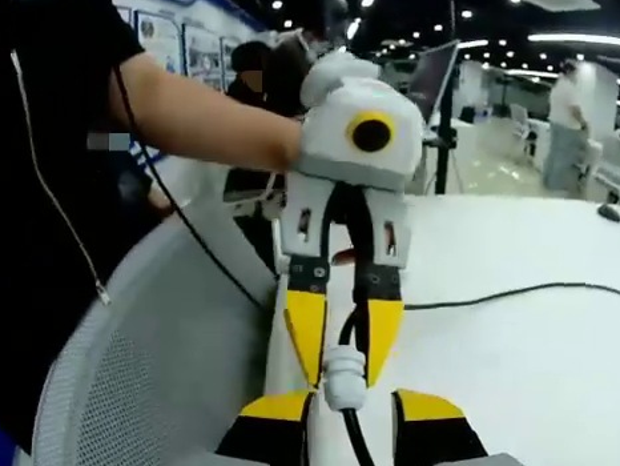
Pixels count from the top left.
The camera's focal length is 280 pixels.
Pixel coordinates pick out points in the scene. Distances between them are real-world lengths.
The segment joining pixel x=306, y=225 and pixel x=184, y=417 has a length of 21.0 centimetres.
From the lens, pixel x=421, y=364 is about 26.8 centimetres away.
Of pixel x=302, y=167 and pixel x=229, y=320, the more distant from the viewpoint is pixel x=229, y=320.
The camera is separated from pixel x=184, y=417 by 20.1 centimetres.
